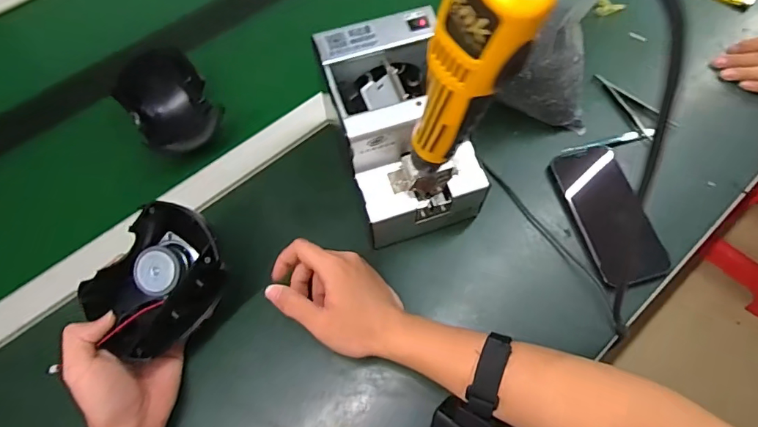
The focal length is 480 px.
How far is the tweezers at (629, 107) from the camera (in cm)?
60.0
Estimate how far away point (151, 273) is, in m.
0.370
